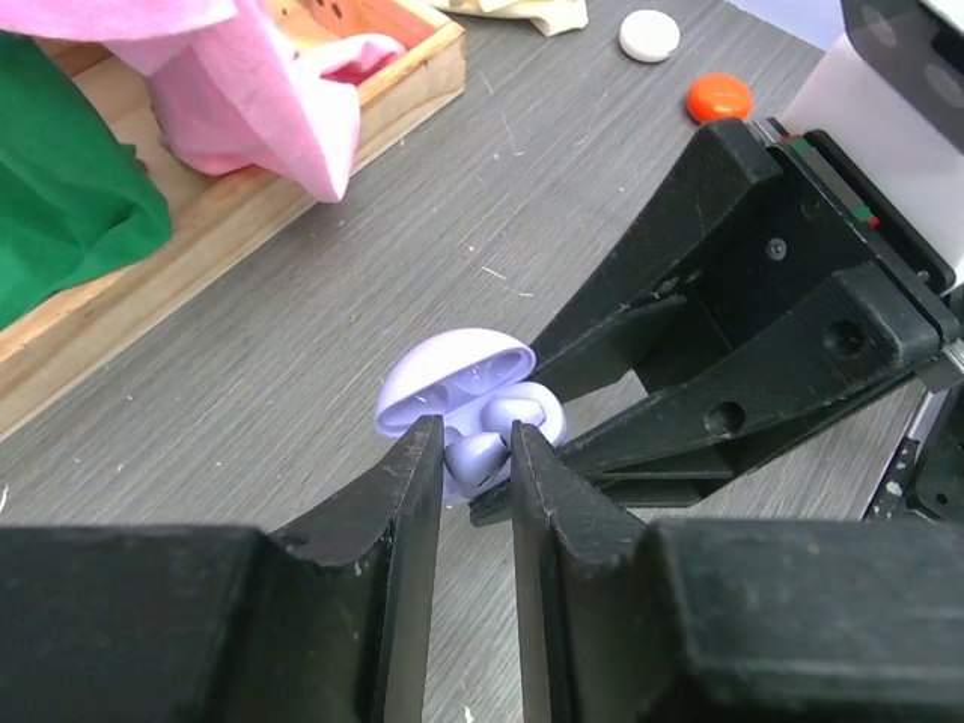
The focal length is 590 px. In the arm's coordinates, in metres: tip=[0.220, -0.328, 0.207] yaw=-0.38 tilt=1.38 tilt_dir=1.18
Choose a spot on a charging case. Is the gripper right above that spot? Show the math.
Charging case: pixel (460, 369)
Spot straight below the gripper: (459, 563)
Gap right in the image ≈ -0.004 m
Gap up in the image ≈ 0.016 m
Image right, in the arm's axes = (cos(yaw), sin(yaw)) = (cos(-0.38), sin(-0.38)) = (0.929, -0.371)
Image up, in the arm's axes = (-sin(yaw), cos(yaw)) = (0.371, 0.929)
Move = gap right * image right + gap up * image up = -0.004 * (0.929, -0.371) + 0.016 * (0.371, 0.929) = (0.002, 0.016) m
New position = tip + move = (0.220, -0.328) + (0.002, 0.016) = (0.222, -0.312) m
Distance to move = sqrt(0.002^2 + 0.016^2) = 0.016 m
Lined up (within 0.02 m)? 0.016 < 0.02, so yes
